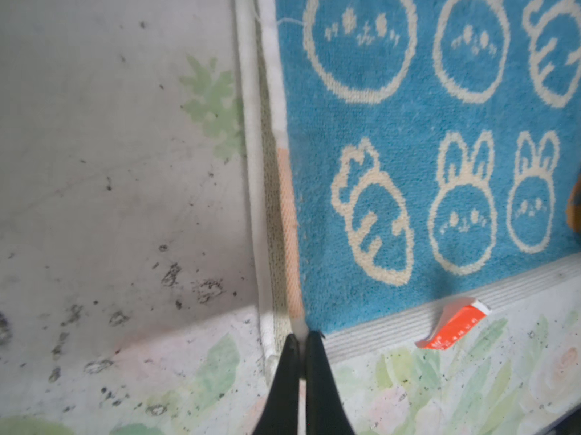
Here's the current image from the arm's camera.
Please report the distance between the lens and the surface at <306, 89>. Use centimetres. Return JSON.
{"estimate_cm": 9.6}
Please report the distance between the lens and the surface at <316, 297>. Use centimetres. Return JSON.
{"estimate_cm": 12.2}
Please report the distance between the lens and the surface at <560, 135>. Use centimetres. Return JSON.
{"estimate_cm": 14.4}
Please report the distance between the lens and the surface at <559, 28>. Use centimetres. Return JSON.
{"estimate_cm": 12.5}
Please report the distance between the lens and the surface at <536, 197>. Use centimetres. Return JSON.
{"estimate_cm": 15.0}
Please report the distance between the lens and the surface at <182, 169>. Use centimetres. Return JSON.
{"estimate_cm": 9.4}
